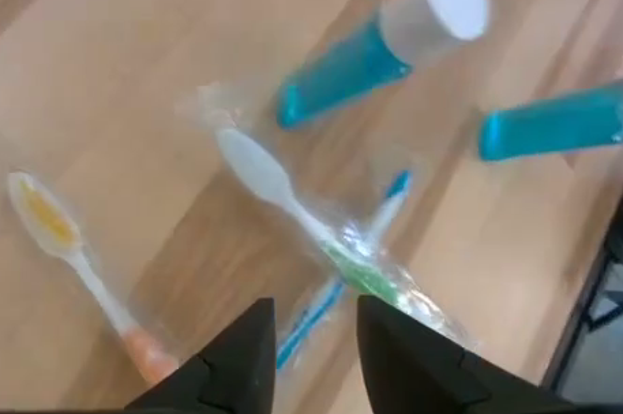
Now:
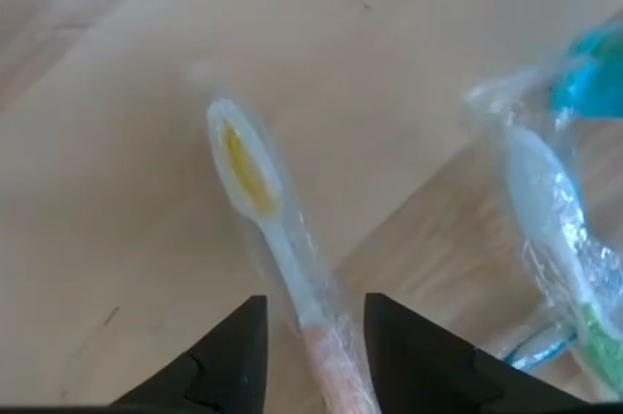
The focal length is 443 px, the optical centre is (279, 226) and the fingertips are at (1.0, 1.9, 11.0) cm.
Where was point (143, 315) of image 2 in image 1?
out of view
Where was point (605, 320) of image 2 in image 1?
[352, 254]
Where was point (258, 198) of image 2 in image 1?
[63, 234]
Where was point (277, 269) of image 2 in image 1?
[86, 288]
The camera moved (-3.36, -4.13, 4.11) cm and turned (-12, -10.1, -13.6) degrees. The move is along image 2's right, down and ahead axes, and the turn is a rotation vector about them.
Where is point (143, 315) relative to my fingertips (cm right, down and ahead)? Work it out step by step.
Match in image 1: out of view, so can't triangulate
Depth by eye ≈ 12.0 cm
Right of the camera = (x - centre x) · depth / focal length = (143 - 279) · 12.0 / 443 = -3.7 cm
Down from the camera = (y - centre y) · depth / focal length = (315 - 226) · 12.0 / 443 = 2.4 cm
From the fingertips = (right, down, depth) - fingertips = (-3.7, 2.4, 12.0) - (1.0, 1.9, 11.0) = (-4.7, 0.5, 1.0) cm
Between the fingers? maybe
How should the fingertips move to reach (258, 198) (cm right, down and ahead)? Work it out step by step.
Match in image 1: (63, 234)
Lens distortion: small
Without the rotation = (63, 234) rotated by (12, 10.1, 13.6) degrees = (162, 103)
Parallax in x = 162 - 258 = -96 px
Pixels from centre = 162 - 279 = -117 px
Depth = (focal length · move right - pixels from centre · move ahead) / parallax = (443 · (-3.36) - (-117) · 4.11) / (-96) = (-1488.48 - (-480.87)) / (-96) = -1007.61 / (-96) = 10.5 cm
Right of the camera = (x - centre x) · depth / focal length = (258 - 279) · 10.5 / 443 = -0.5 cm
Down from the camera = (y - centre y) · depth / focal length = (198 - 226) · 10.5 / 443 = -0.7 cm
From the fingertips = (right, down, depth) - fingertips = (-0.5, -0.7, 10.5) - (1.0, 1.9, 11.0) = (-1.5, -2.6, -0.5) cm
Between the fingers? no
